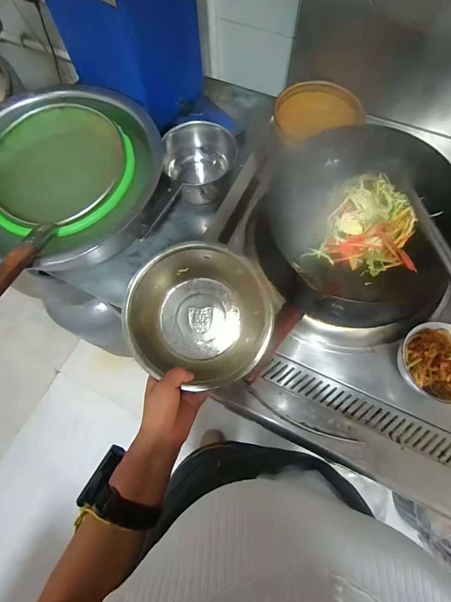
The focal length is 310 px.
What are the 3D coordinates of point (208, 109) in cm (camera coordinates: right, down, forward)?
(-4.0, -45.8, 74.6)

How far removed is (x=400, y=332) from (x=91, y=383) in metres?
1.26

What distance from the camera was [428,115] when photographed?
2.935 ft

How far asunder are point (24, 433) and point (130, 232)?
3.722 feet

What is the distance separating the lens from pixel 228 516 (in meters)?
0.26

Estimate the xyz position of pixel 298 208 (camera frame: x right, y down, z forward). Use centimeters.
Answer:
(14.4, -18.3, 61.5)

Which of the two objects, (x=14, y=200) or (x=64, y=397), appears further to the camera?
(x=64, y=397)

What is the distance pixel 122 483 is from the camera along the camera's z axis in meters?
0.34

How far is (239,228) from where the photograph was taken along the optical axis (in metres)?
0.72

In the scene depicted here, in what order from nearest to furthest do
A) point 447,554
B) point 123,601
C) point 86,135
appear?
1. point 123,601
2. point 86,135
3. point 447,554

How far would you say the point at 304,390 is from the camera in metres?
0.58

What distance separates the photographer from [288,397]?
21.27 inches

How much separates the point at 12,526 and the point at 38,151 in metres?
1.36

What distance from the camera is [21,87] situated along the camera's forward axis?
2.768ft

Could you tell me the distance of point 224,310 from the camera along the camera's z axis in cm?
49.6

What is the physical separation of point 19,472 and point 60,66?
1509 mm

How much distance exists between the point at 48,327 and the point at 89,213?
1274mm

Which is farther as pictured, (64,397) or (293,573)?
(64,397)

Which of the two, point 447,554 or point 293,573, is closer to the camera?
point 293,573

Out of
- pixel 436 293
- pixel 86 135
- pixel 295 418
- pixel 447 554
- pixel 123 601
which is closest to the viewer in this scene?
pixel 123 601

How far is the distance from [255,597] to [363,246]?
0.59 meters

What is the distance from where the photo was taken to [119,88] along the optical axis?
1.988ft

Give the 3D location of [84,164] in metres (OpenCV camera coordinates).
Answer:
(-0.322, -0.312, 0.714)
